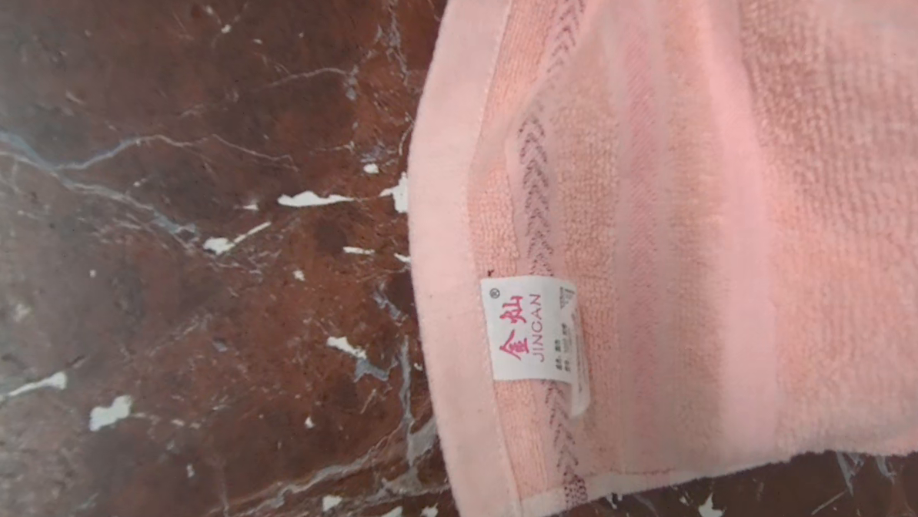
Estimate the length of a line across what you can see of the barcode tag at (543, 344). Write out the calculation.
Real size ≈ 2.5 cm
Edge pixels: (490, 352), (581, 340)
Apparent size = √((581 - 490)² + (352 - 340)²) = 92 px
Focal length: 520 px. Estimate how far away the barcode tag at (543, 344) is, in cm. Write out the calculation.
Distance from the camera = focal length × real size / apparent size = 520 × 2.5 / 92 = 14.1 cm
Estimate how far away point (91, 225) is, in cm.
11.5
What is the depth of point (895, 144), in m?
0.092
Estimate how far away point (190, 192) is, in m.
0.123
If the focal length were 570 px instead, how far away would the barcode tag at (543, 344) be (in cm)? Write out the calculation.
Distance from the camera = focal length × real size / apparent size = 570 × 2.5 / 92 = 15.5 cm
